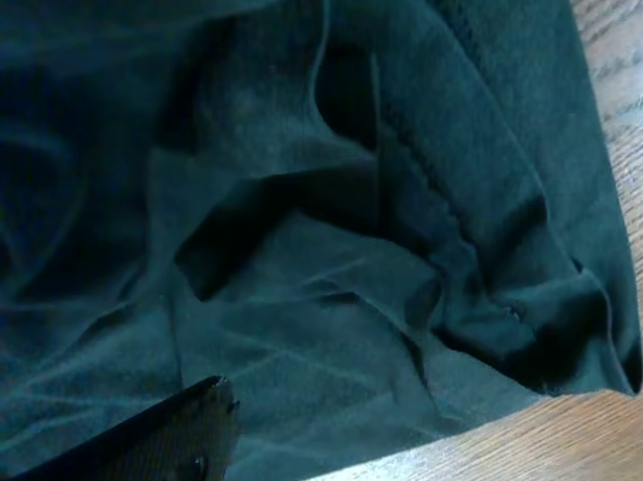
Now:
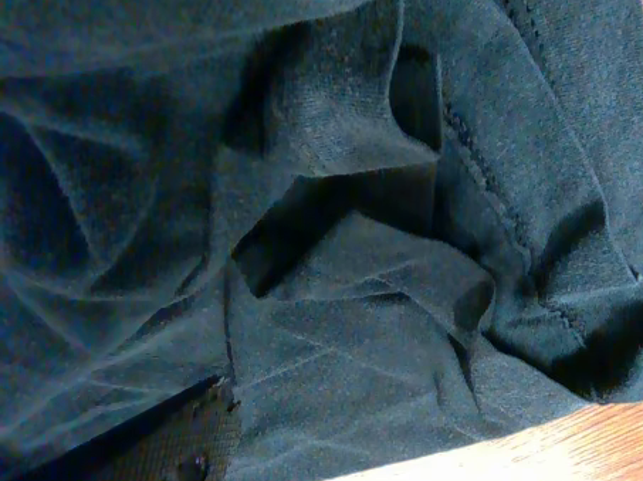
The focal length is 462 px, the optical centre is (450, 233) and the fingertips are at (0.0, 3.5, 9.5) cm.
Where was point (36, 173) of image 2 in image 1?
out of view
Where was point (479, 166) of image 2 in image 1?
[420, 165]
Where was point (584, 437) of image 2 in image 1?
[542, 430]
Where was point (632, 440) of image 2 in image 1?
[589, 431]
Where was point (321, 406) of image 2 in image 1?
[276, 411]
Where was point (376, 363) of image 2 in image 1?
[330, 365]
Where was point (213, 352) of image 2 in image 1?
[161, 359]
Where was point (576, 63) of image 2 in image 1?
[511, 61]
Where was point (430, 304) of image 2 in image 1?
[380, 303]
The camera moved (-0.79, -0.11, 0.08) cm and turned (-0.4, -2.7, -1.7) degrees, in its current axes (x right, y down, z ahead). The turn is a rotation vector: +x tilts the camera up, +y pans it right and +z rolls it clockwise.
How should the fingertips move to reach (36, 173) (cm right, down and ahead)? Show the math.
Match in image 1: out of view, so can't triangulate
Depth ≈ 9.4 cm
Right of the camera = (x - centre x) · depth / focal length = (36 - 450) · 9.4 / 462 = -8.4 cm
Down from the camera = (y - centre y) · depth / focal length = (173 - 233) · 9.4 / 462 = -1.2 cm
From the fingertips = (right, down, depth) - fingertips = (-8.4, -1.2, 9.4) - (0.0, 3.5, 9.5) = (-8.4, -4.7, -0.1) cm
If I closed now, would that point be between the fingertips? no
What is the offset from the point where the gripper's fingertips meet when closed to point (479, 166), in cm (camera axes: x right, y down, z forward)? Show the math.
Match in image 1: (420, 165)
Lens distortion: small
Corrected for the turn = (420, 165) rotated by (0.4, 2.7, 1.7) degrees = (444, 161)
Shift in x = 444 - 479 = -35 px
Pixels from centre = 444 - 450 = -6 px
Depth = (focal length · move right - pixels from centre · move ahead) / shift = (462 · (-0.79) - (-6) · 0.08) / (-35) = (-364.98 - (-0.48)) / (-35) = -364.5 / (-35) = 10.4 cm
Right of the camera = (x - centre x) · depth / focal length = (479 - 450) · 10.4 / 462 = 0.7 cm
Down from the camera = (y - centre y) · depth / focal length = (166 - 233) · 10.4 / 462 = -1.5 cm
From the fingertips = (right, down, depth) - fingertips = (0.7, -1.5, 10.4) - (0.0, 3.5, 9.5) = (0.7, -5.0, 0.9) cm
If I closed now, would that point be between the fingertips? no
